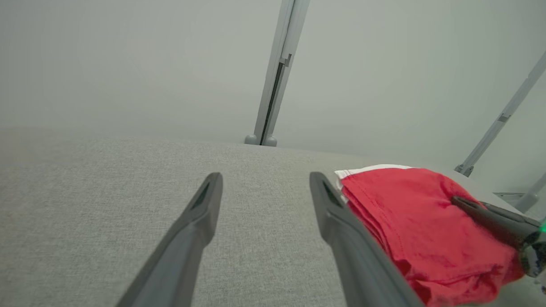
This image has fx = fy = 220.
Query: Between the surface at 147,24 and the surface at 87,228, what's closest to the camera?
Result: The surface at 87,228.
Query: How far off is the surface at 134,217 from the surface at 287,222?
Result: About 0.151m.
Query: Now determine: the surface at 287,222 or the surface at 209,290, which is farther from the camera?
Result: The surface at 287,222.
